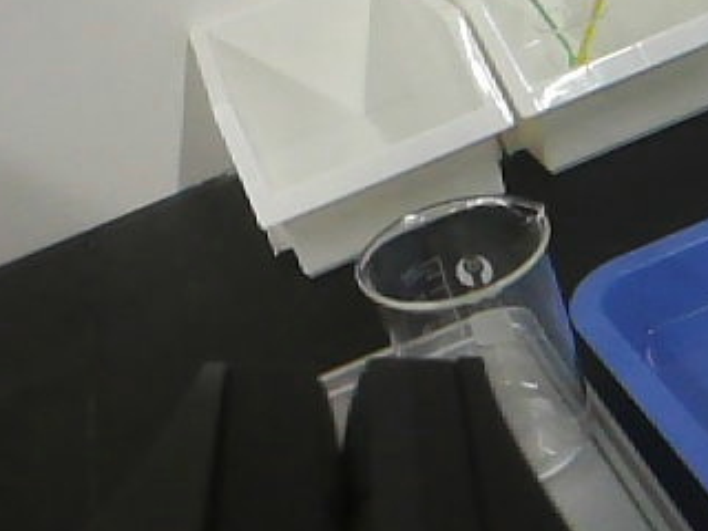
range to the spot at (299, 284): 65 cm
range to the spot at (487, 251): 45 cm
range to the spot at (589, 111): 63 cm
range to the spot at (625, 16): 72 cm
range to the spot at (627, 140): 65 cm
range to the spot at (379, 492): 9 cm
